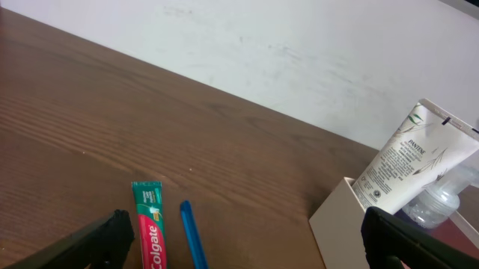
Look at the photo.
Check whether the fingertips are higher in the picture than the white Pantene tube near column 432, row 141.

No.

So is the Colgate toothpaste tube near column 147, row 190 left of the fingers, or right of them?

Left.

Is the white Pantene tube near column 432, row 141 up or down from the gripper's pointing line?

Down.

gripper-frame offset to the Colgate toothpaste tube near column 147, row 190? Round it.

0.11 metres to the left; 0.11 metres down; 0.15 metres forward.

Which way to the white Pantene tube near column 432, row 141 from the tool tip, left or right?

Right.

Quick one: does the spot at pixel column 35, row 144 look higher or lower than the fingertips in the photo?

Higher.

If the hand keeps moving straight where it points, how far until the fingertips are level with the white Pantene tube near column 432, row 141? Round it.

0.15 metres.

